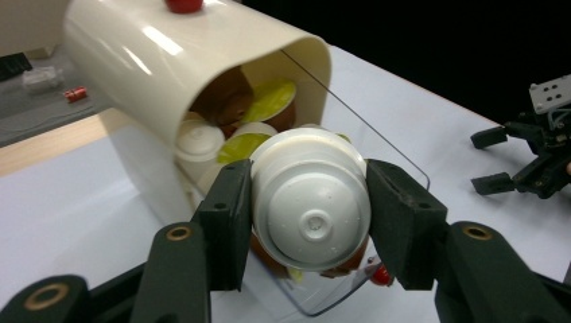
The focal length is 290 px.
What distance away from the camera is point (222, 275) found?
0.246 feet

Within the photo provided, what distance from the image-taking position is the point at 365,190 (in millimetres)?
92

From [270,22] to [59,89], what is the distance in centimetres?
196.3

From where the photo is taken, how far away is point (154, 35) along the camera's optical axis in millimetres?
158

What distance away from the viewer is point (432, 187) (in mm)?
370

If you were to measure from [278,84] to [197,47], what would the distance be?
90 mm

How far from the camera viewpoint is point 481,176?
1.269 feet

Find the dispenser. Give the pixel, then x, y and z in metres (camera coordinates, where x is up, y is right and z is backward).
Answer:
[155, 61], at (0.051, -0.066, -0.148)

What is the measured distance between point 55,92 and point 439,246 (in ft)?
6.797

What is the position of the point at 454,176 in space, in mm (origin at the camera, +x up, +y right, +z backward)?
(-20, 223, -385)

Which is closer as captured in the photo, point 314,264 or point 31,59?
point 314,264

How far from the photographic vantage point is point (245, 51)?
14.8 cm

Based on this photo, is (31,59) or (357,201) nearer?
(357,201)

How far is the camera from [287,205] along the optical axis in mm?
87

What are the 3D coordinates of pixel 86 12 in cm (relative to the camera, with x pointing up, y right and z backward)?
(9.7, -12.9, -18.8)

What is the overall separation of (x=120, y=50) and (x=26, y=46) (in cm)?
156.0

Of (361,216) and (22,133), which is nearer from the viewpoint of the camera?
(361,216)

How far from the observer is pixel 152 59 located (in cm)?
15.0
